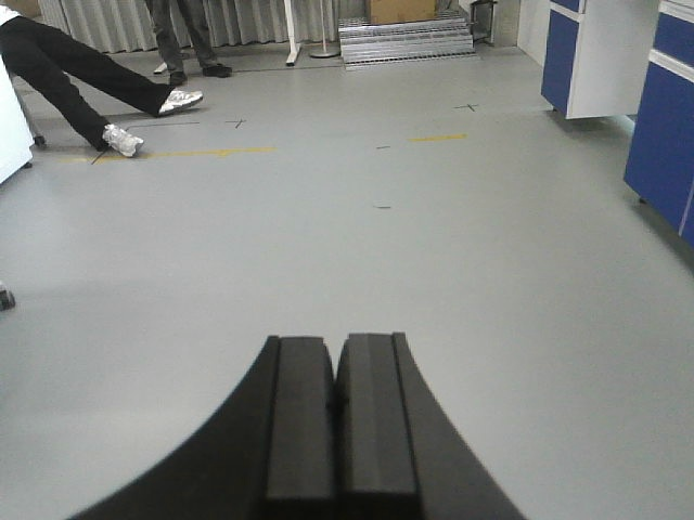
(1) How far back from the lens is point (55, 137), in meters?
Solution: 3.019 m
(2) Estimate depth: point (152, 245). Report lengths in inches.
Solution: 75.5 in
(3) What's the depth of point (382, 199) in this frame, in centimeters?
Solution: 209.1 cm
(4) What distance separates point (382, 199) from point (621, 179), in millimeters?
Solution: 933 mm
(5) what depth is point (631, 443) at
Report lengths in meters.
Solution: 1.106 m
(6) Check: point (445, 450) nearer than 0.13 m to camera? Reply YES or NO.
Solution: YES
